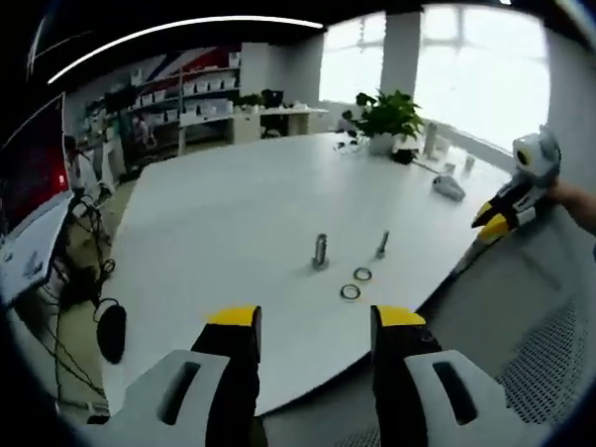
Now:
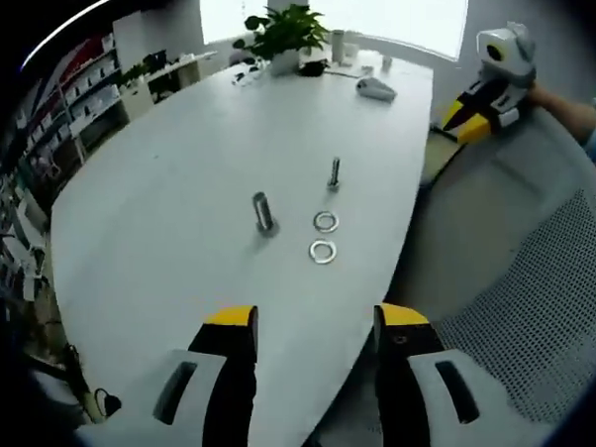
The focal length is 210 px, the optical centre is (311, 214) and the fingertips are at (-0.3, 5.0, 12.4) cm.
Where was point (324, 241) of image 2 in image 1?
[355, 287]
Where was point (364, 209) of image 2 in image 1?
[397, 277]
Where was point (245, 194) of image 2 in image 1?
[312, 235]
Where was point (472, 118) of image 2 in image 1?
[494, 217]
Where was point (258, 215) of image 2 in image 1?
[317, 250]
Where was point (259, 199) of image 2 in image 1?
[322, 239]
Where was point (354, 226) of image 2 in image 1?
[385, 285]
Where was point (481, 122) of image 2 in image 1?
[500, 221]
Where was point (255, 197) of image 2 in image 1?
[320, 236]
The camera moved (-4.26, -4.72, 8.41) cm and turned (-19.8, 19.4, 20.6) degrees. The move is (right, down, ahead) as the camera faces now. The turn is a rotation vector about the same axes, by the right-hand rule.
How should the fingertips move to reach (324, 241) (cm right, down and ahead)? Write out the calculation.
Match in image 1: (355, 287)
Lens distortion: too large to triangulate
Estimated depth ≈ 28.4 cm
Right of the camera ≈ 1.7 cm
Down from the camera ≈ 3.8 cm
Offset = (right, down, depth) - fingertips = (1.7, 3.8, 28.4) - (-0.3, 5.0, 12.4) = (2.0, -1.2, 16.0) cm
Between the fingers? no
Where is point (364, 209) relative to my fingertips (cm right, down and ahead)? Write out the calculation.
Match in image 1: (397, 277)
Lens distortion: too large to triangulate
Estimated depth ≈ 31.8 cm
Right of the camera ≈ 8.2 cm
Down from the camera ≈ -0.7 cm
Offset = (right, down, depth) - fingertips = (8.2, -0.7, 31.8) - (-0.3, 5.0, 12.4) = (8.5, -5.7, 19.4) cm
Between the fingers? no
